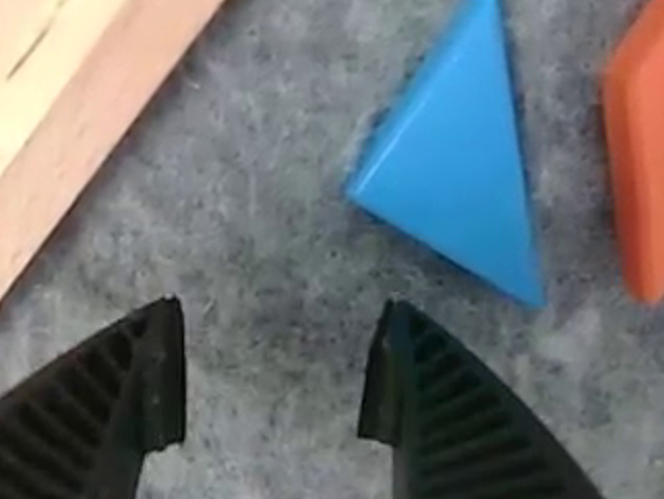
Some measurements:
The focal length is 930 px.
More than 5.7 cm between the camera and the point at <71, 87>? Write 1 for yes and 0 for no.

1

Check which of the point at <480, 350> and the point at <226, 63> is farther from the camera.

point at <480, 350>

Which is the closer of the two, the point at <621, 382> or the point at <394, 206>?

point at <394, 206>

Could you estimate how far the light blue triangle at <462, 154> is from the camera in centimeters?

12.9

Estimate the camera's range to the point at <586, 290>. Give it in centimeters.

14.8

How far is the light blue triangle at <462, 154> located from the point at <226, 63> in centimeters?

3.5

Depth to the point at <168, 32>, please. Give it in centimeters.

11.8

